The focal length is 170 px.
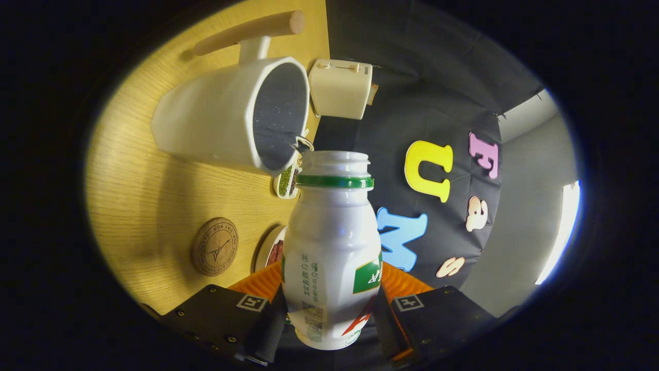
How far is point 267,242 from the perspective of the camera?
0.937 feet

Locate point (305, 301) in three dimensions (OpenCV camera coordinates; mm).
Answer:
(-16, 71, 76)

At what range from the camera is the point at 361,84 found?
34.0 centimetres

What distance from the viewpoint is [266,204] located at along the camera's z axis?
314 millimetres

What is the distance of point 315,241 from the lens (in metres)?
0.074

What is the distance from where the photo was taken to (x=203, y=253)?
13.5cm

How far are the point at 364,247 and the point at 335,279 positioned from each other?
2.2cm

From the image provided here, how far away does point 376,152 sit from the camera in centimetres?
75.2

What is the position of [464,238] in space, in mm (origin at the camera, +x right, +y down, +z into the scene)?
(799, 320, 756)

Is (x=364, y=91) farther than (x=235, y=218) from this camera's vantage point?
Yes

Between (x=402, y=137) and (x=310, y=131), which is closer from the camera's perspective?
(x=310, y=131)

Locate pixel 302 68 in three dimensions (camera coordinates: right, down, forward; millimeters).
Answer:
(-18, -85, 74)

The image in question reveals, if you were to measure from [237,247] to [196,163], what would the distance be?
15.2 cm

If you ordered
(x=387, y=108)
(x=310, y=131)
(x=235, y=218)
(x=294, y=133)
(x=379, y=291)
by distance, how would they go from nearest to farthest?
(x=379, y=291) → (x=294, y=133) → (x=235, y=218) → (x=310, y=131) → (x=387, y=108)

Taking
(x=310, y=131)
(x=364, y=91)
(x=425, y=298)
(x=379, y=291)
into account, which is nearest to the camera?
(x=425, y=298)

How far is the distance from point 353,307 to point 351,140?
0.764m

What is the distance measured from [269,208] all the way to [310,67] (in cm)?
44.3

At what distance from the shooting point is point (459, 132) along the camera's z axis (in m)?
0.753

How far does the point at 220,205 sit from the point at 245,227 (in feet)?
0.257

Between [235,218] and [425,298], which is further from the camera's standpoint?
[235,218]

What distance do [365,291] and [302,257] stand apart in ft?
0.138

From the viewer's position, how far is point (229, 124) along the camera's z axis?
5.0 cm

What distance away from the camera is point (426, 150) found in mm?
754
